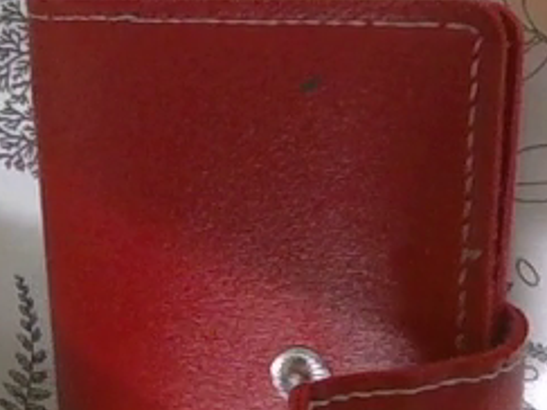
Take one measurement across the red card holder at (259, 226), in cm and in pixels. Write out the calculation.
True span ≈ 7.1 cm
Edge pixels: (45, 262), (510, 238)
Span in pixels = sqrt((510 - 45)^2 + (262 - 238)^2) = 466 px
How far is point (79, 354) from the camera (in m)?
0.14
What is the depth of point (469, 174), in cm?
11.1
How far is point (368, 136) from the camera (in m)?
0.11
